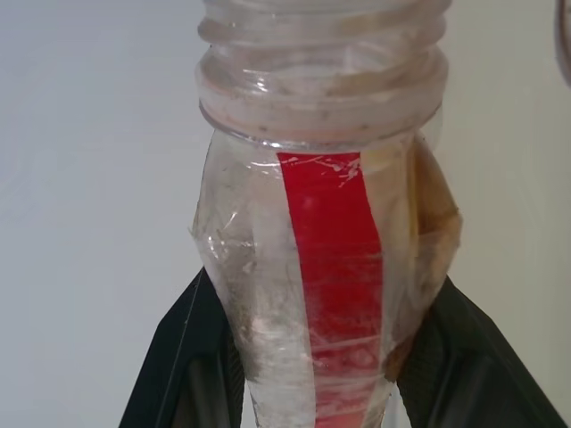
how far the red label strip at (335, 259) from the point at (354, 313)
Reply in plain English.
Straight-line distance, the red label strip at (335, 259) to the point at (354, 313): 0.01 m.
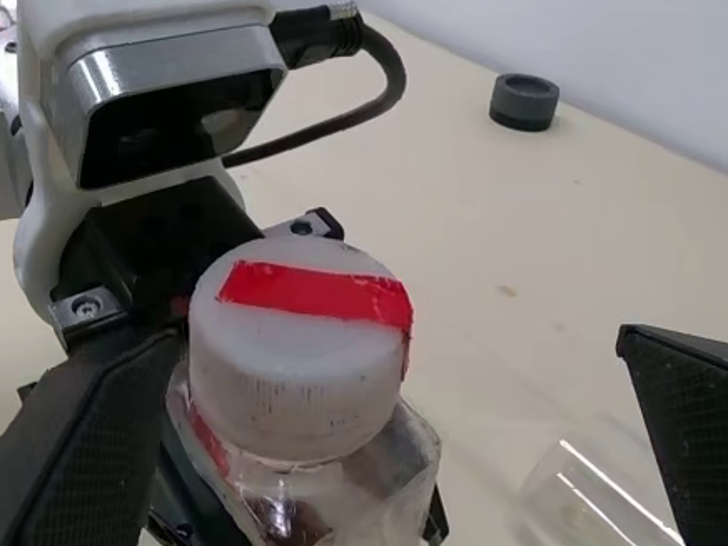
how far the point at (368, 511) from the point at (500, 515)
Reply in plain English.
Straight-line distance, the point at (368, 511) to the point at (500, 515): 0.16 m.
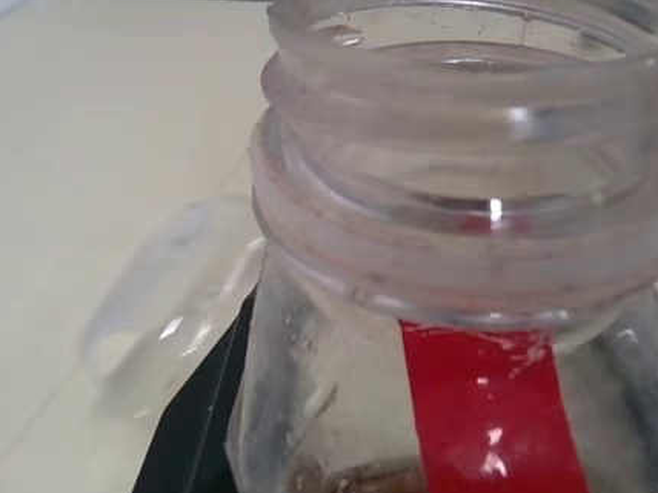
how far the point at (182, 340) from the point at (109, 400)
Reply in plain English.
Straight-line distance, the point at (182, 340) to the point at (109, 400): 0.04 m.
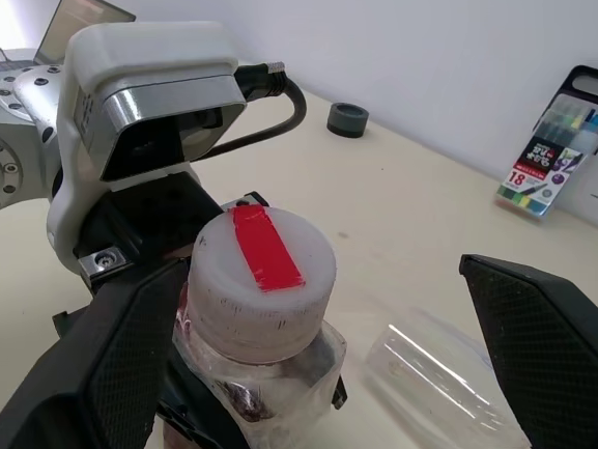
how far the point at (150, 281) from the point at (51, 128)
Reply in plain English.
Straight-line distance, the point at (150, 281) to the point at (51, 128): 0.13 m.
